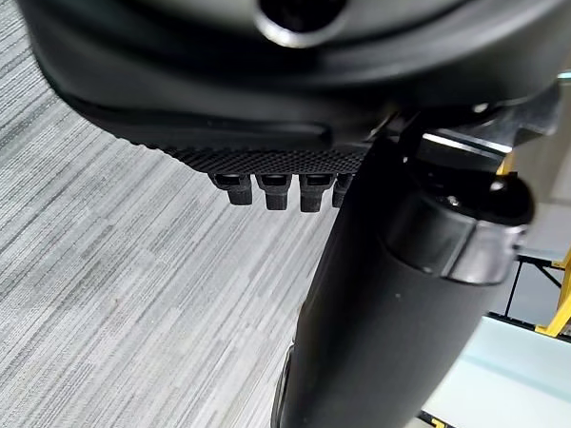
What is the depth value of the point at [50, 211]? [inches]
21.6 in.
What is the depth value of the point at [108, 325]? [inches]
26.0 in.
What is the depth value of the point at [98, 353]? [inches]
25.6 in.
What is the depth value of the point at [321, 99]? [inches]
2.0 in.
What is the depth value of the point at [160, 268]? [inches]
28.7 in.
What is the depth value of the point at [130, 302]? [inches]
27.1 in.
